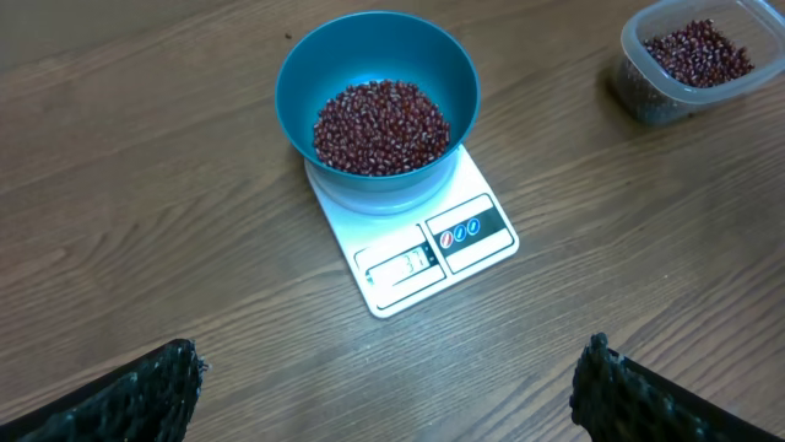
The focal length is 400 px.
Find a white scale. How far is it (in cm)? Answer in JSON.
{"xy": [426, 233], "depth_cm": 36.6}
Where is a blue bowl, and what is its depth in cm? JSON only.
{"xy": [377, 44], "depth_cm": 37.6}
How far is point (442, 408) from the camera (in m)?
0.33
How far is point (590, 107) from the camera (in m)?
0.44
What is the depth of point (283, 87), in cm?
33.0
